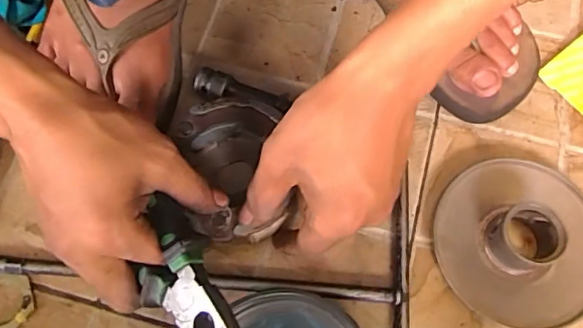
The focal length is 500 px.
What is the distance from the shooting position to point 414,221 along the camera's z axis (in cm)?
36.9

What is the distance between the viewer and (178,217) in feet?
1.00

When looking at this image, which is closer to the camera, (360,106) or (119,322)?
(360,106)

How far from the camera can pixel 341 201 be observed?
0.28 metres

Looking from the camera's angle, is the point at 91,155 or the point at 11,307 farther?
the point at 11,307

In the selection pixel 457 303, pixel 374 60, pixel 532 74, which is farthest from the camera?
pixel 532 74

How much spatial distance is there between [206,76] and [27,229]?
170 millimetres

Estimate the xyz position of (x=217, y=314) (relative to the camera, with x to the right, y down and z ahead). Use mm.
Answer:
(-39, 79, 271)

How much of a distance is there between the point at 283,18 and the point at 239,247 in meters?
0.20

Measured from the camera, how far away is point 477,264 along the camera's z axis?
1.159 feet

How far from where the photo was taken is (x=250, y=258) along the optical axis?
14.22 inches

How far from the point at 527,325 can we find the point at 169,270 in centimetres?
23.9

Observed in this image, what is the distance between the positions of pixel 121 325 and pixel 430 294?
211 mm

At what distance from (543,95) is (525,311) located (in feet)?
0.57

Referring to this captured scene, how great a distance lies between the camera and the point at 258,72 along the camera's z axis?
0.41 m

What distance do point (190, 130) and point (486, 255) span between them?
22.6 centimetres

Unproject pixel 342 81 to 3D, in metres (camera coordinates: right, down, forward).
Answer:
(0.027, -0.045, 0.268)

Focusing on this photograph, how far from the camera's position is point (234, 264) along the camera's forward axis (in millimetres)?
360

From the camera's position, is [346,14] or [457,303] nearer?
[457,303]

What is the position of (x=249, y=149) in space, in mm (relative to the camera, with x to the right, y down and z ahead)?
(-32, -12, 382)

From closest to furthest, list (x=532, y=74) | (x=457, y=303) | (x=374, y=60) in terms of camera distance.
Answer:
(x=374, y=60) → (x=457, y=303) → (x=532, y=74)

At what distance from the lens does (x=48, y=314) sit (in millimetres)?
352

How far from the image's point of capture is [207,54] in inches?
16.46
